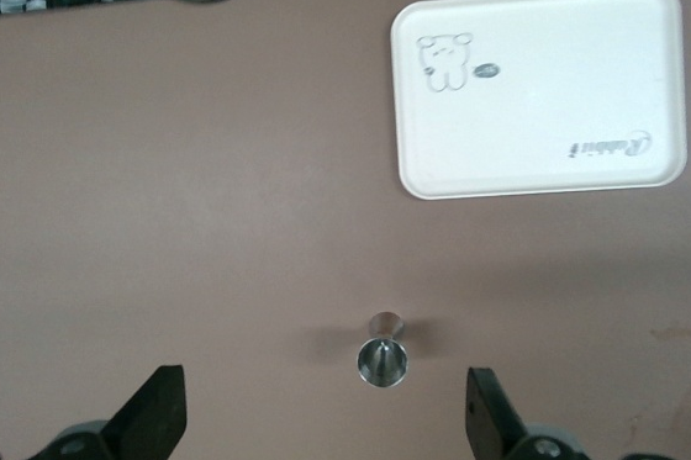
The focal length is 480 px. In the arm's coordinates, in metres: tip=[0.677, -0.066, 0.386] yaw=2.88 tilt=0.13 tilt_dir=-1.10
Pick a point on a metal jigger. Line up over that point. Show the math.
Metal jigger: pixel (383, 361)
Spot straight below the gripper: (377, 272)
Gap right in the image ≈ 0.009 m
Gap up in the image ≈ -0.074 m
Image right, in the arm's axes = (cos(yaw), sin(yaw)) = (cos(2.88), sin(2.88)) = (-0.966, 0.259)
Image up, in the arm's axes = (-sin(yaw), cos(yaw)) = (-0.259, -0.966)
Move = gap right × image right + gap up × image up = 0.009 × (-0.966, 0.259) + (-0.074) × (-0.259, -0.966) = (0.010, 0.074) m
New position = tip + move = (0.677, -0.066) + (0.010, 0.074) = (0.687, 0.008) m
Distance to move = √(0.010² + 0.074²) = 0.075 m
Lined up before the move (within 0.02 m)? 0.075 ≥ 0.02, so no
